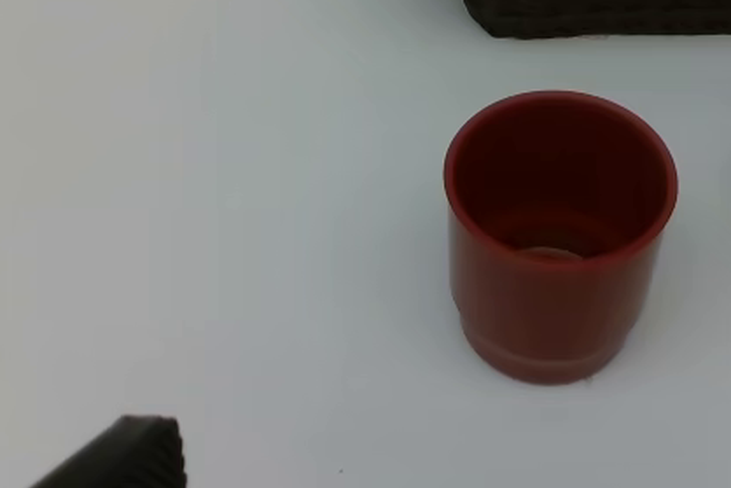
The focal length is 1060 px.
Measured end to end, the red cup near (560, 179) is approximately 11.0 centimeters.
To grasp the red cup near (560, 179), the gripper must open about 7.3 centimeters.
